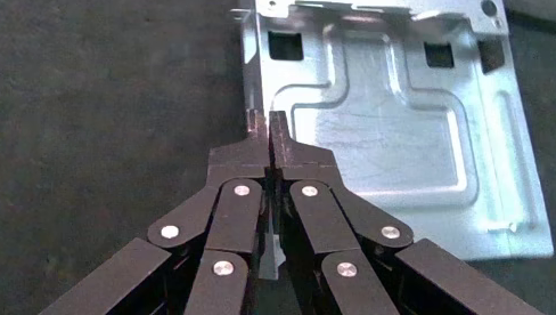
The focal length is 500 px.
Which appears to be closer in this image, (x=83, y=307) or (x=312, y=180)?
(x=83, y=307)

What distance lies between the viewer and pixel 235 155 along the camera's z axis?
0.136 m

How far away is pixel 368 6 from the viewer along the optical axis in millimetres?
181

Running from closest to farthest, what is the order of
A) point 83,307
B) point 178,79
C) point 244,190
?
point 83,307 → point 244,190 → point 178,79

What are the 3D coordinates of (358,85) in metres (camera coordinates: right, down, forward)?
(0.030, -0.027, 0.188)

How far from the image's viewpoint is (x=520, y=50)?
238mm

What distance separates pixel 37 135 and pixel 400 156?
0.131 meters

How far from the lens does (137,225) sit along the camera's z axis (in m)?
0.172

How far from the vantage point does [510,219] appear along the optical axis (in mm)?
193

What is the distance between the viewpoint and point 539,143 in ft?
0.772

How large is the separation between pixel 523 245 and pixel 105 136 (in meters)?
0.157

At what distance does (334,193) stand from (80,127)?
10.0 centimetres

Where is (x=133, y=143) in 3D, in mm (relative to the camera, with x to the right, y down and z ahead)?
(-52, -5, 177)

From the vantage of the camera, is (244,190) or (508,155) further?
(508,155)

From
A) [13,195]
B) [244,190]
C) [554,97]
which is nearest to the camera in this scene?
[244,190]

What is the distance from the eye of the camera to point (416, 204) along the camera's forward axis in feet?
0.611

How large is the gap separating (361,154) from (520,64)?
10.7cm

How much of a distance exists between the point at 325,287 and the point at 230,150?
0.057 meters

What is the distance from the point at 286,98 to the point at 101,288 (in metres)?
0.108

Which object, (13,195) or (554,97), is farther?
(554,97)

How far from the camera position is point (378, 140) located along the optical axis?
0.187 m

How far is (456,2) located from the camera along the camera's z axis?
0.192 metres

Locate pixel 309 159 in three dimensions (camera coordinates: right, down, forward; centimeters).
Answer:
(0.8, 0.0, 13.5)
